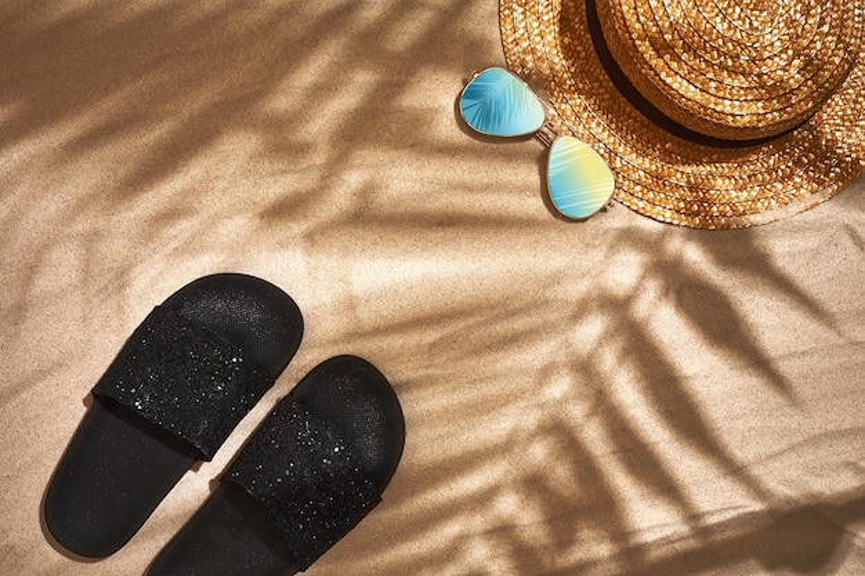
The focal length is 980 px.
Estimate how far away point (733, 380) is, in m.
0.796
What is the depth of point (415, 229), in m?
0.783
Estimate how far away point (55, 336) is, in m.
0.776
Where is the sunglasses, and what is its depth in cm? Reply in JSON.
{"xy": [528, 118], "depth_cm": 75.5}
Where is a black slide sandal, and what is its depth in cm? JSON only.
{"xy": [167, 406], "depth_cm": 73.2}
